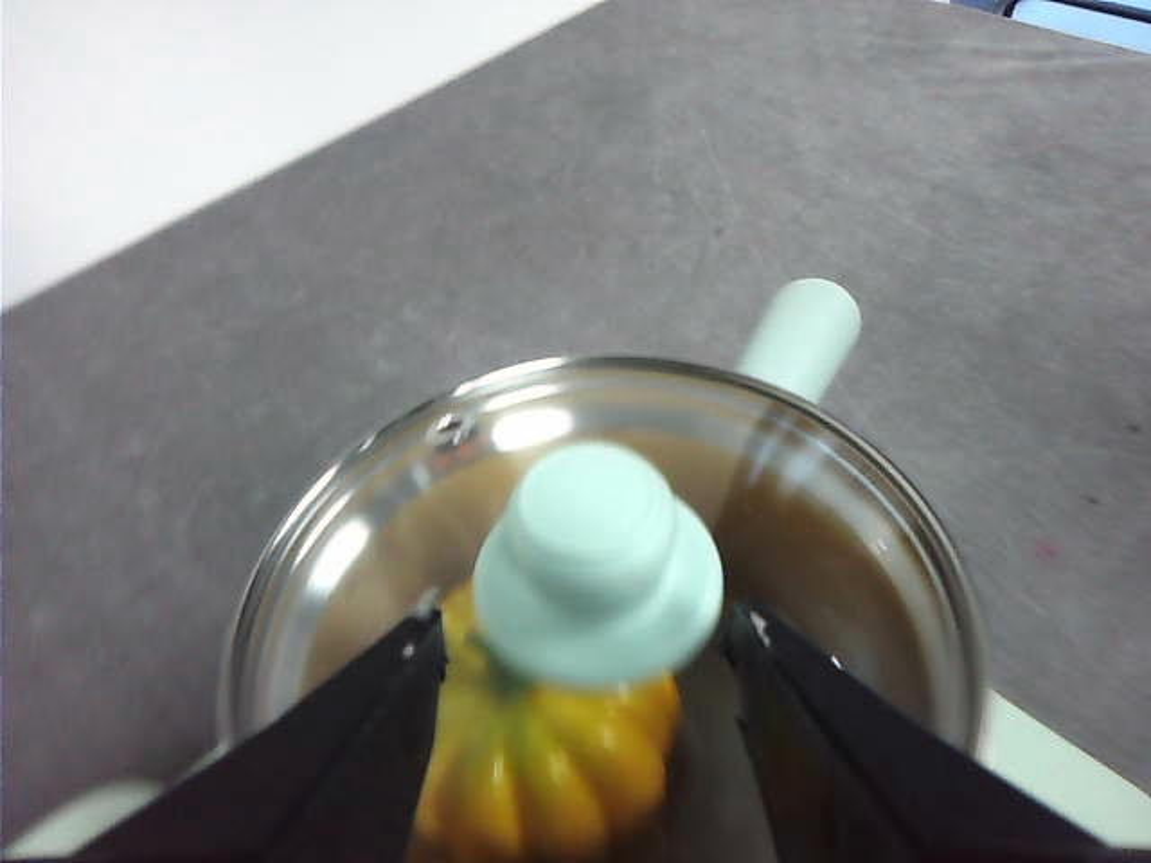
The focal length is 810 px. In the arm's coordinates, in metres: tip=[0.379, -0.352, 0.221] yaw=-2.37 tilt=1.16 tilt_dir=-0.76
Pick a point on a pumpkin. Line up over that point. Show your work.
Pumpkin: at (542, 772)
Spot straight below the gripper: (599, 659)
Gap right in the picture: about -0.012 m
Gap up in the picture: about -0.015 m
Picture right, in the arm's axes = (cos(yaw), sin(yaw)) = (cos(-2.37), sin(-2.37)) = (-0.717, -0.697)
Picture up, in the arm's axes = (-sin(yaw), cos(yaw)) = (0.697, -0.717)
Move = gap right * picture right + gap up * picture up = -0.012 * (-0.717, -0.697) + (-0.015) * (0.697, -0.717) = (-0.002, 0.019) m
Target = tip + move = (0.379, -0.352) + (-0.002, 0.019) = (0.377, -0.333) m
Distance to move = sqrt((-0.002)^2 + 0.019^2) = 0.019 m
Already lined up (within 0.02 m)? 0.019 < 0.02, so yes
